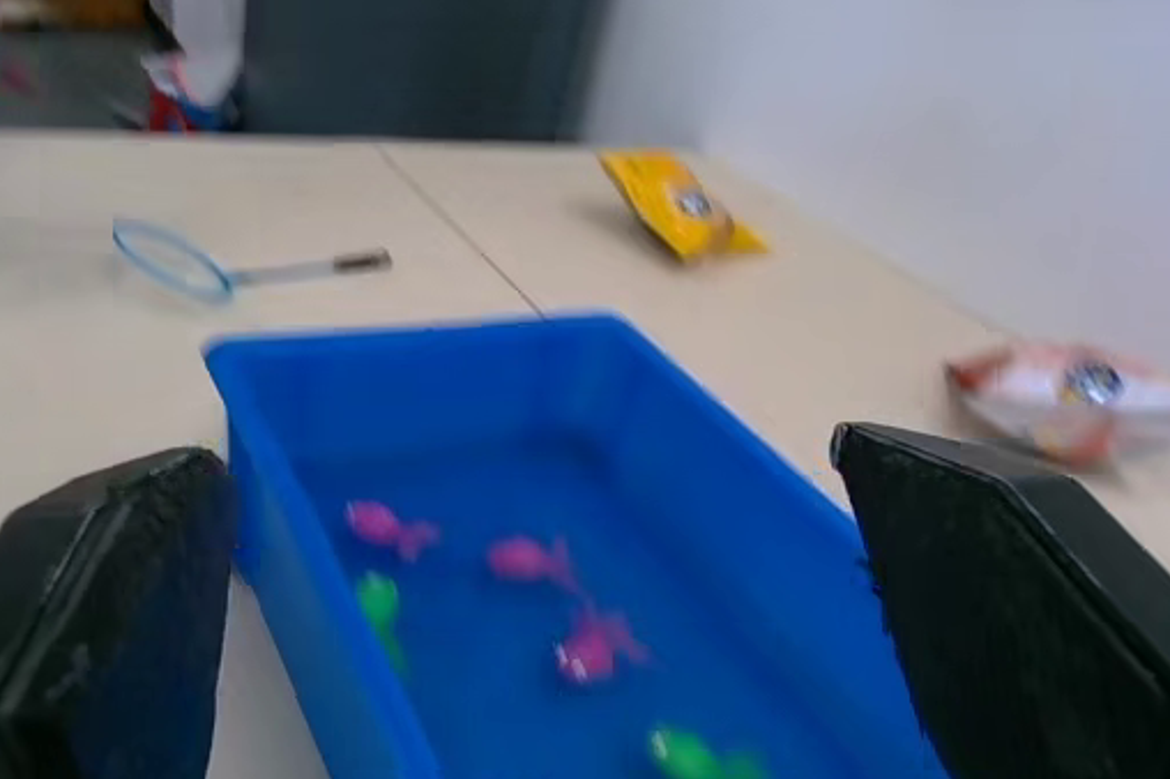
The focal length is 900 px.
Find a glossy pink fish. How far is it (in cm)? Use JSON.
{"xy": [376, 524], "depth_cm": 35.0}
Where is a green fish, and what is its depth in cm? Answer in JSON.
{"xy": [728, 777], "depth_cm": 29.3}
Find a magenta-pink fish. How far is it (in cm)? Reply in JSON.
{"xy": [602, 634], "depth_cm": 34.0}
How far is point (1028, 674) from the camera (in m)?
0.07
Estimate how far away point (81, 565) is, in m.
0.07
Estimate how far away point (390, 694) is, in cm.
22.4
